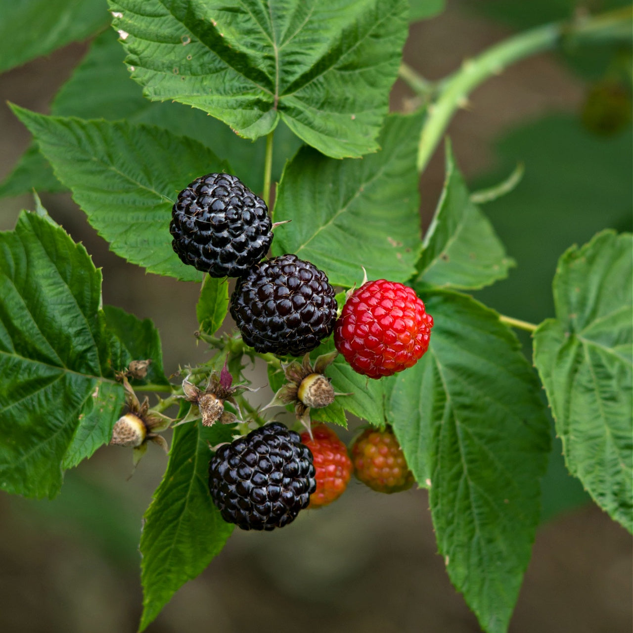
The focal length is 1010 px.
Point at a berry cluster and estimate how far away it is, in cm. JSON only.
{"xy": [293, 330], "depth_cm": 12.0}
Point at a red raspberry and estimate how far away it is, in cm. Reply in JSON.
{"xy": [382, 328], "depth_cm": 12.0}
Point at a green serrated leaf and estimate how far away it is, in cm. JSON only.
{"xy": [124, 182], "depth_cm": 13.6}
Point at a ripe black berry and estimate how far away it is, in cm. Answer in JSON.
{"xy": [284, 305], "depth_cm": 11.8}
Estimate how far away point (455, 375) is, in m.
0.15
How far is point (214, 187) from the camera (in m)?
0.12
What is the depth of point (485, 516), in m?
0.15
